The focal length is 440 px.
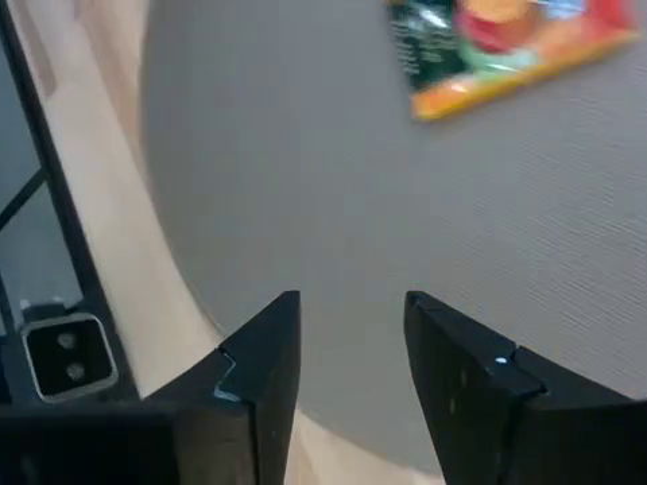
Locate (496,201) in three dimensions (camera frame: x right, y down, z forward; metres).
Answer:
(0.065, -0.016, 0.166)

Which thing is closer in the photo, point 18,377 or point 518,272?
point 518,272

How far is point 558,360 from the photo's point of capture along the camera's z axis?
6.10 inches

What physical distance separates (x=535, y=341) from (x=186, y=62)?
22.4 centimetres

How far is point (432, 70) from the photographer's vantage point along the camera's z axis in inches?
6.92

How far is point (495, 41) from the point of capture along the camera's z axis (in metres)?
0.165

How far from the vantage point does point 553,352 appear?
0.156 meters

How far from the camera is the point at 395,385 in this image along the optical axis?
0.600ft

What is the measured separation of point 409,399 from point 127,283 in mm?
180

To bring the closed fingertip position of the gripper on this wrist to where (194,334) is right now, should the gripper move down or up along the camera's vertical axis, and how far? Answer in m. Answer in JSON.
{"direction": "down", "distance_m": 0.032}

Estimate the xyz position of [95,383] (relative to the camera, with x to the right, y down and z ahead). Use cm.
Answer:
(-12.6, 7.8, 23.9)

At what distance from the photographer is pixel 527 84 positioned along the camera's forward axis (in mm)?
162

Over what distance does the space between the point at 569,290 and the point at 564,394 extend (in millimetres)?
108

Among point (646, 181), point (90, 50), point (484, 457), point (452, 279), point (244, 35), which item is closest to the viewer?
point (484, 457)

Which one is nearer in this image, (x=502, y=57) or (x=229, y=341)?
(x=229, y=341)

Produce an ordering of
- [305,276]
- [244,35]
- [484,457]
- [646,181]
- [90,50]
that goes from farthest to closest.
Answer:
[90,50]
[244,35]
[305,276]
[646,181]
[484,457]

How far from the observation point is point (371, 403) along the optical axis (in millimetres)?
187

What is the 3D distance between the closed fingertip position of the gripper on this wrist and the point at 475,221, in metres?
0.082

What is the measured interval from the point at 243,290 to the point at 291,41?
0.125m

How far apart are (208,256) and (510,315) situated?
0.151m

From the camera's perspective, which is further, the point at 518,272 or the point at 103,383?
the point at 103,383

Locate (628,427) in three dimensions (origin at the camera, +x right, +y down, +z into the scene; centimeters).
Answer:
(2.9, 1.8, 4.2)

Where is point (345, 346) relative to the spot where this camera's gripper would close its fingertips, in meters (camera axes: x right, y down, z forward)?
(0.000, 0.028, 0.085)

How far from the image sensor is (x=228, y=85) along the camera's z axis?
230 millimetres

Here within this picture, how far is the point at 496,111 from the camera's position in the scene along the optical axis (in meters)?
0.167

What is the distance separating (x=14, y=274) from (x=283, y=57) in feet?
6.116

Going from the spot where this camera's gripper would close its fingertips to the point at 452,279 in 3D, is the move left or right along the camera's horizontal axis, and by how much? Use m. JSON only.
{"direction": "right", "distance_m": 0.041}
